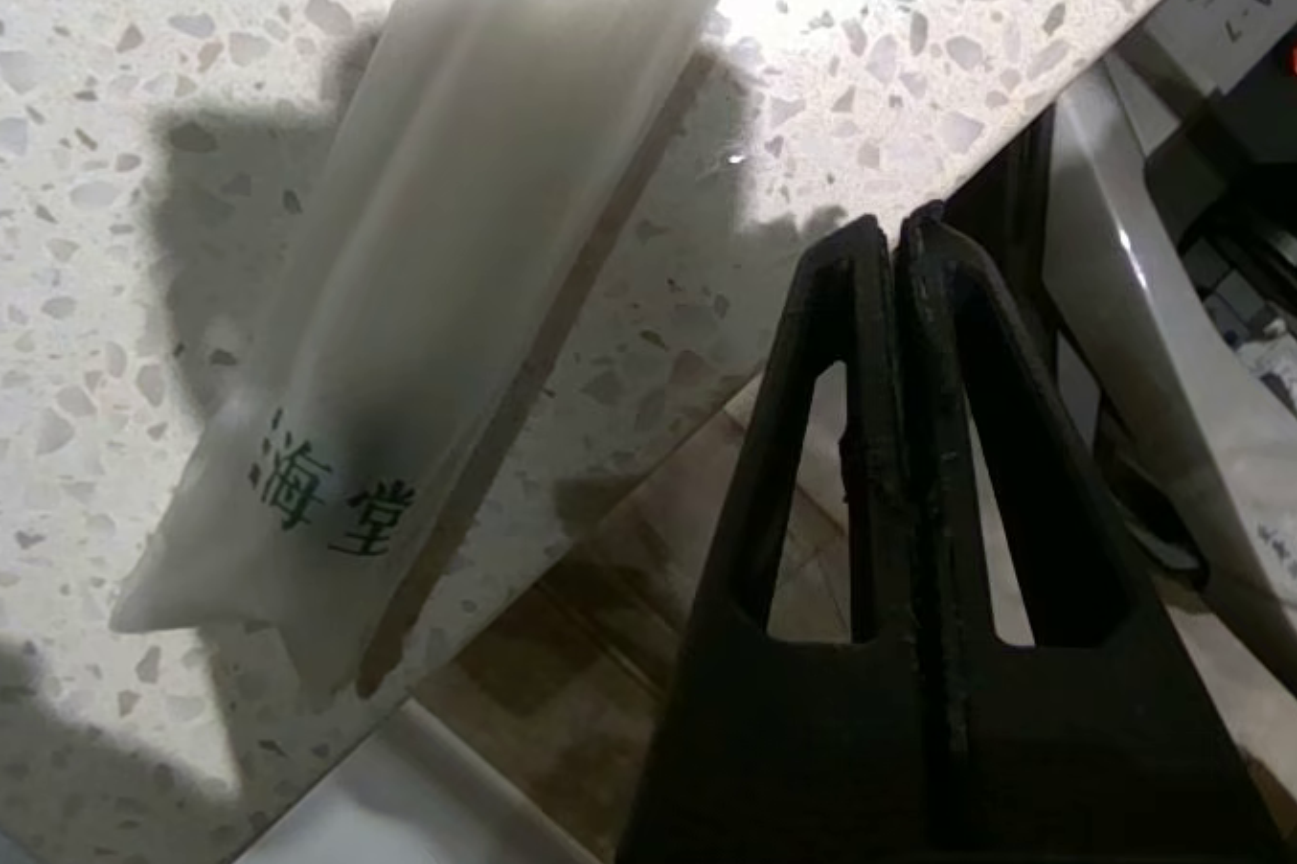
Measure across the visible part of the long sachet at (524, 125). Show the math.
Real size ≈ 3.2 cm
Edges: (376, 51), (626, 177)
Size in the image = √((626 - 376)² + (177 - 51)²) = 280 px
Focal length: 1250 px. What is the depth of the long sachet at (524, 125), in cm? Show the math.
Depth = focal length · real size / size in the image = 1250 · 3.2 / 280 = 14.3 cm
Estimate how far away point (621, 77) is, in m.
0.135
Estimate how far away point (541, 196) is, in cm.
13.8
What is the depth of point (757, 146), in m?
0.157
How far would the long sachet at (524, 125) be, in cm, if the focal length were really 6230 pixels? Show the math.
Depth = focal length · real size / size in the image = 6230 · 3.2 / 280 = 71.2 cm
